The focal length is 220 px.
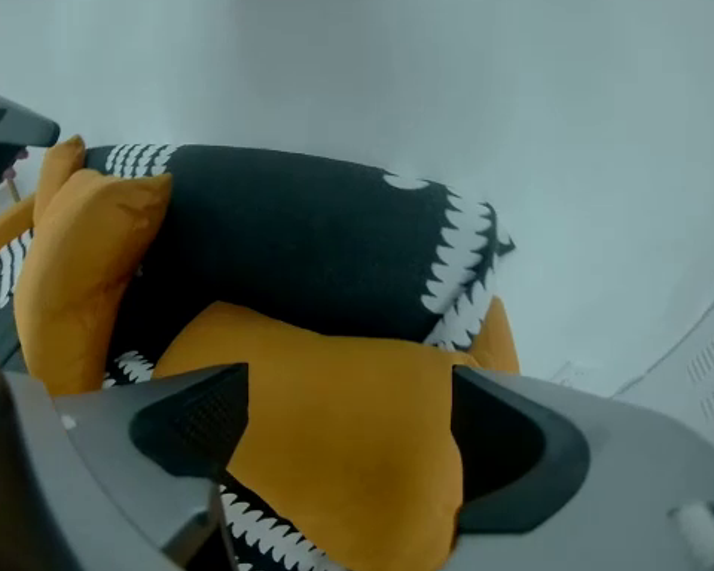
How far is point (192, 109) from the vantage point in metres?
0.247

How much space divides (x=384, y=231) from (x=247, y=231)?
0.170 m

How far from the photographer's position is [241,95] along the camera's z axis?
8.73 inches

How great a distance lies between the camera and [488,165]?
20.5 cm

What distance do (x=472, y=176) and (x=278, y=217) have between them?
0.742ft

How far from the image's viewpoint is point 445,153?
8.34 inches

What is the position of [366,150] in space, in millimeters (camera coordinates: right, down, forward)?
(12, -156, 234)

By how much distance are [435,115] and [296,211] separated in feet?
0.604

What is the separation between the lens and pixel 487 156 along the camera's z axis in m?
0.199

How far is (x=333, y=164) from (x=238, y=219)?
13.9cm

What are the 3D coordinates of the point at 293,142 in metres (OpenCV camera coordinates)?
(-0.082, -0.184, 0.249)

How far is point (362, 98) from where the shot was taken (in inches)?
7.78

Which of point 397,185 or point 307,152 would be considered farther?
point 307,152

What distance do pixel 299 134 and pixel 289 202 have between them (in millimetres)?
96

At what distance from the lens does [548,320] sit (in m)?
0.301

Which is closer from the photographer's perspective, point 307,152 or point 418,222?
point 418,222

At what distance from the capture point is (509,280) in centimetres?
27.9

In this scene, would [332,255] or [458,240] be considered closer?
[458,240]

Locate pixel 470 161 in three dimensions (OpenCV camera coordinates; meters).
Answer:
(0.125, -0.132, 0.208)

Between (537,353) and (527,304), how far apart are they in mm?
135

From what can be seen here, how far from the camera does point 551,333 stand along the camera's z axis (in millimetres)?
315
